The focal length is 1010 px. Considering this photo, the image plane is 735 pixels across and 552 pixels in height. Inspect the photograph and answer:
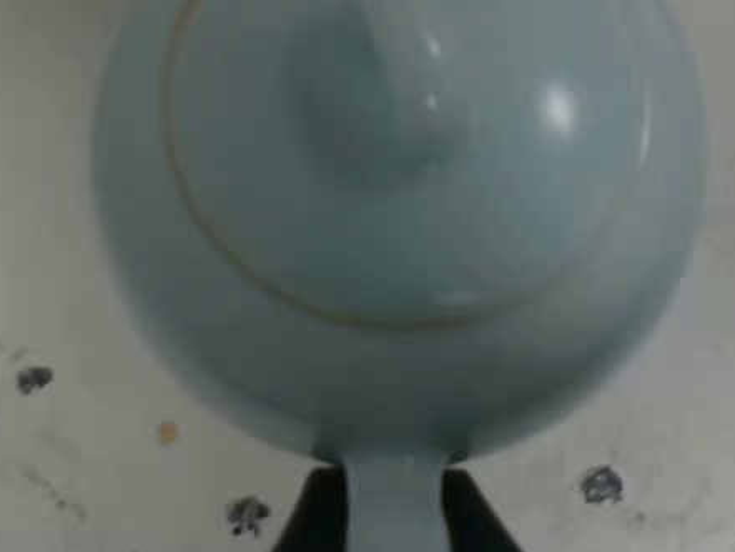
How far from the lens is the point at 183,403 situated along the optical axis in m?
0.288

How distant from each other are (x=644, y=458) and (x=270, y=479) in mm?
102

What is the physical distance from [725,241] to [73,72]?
0.179 metres

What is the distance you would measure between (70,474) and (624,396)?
159 millimetres

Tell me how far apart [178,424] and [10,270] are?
0.066m

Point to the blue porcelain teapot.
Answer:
(403, 150)

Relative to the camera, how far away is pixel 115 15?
0.898ft

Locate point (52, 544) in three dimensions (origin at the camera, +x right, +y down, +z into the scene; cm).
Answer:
(-9.3, 7.9, 30.3)

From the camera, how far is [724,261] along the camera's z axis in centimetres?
25.3

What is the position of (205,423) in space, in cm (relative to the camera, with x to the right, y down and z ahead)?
(-4.6, 4.2, 28.8)

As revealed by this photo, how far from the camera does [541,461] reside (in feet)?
0.888

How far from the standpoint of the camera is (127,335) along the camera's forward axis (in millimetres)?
288

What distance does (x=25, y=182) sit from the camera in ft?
0.946

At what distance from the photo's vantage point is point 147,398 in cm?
29.0

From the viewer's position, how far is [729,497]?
26.2cm
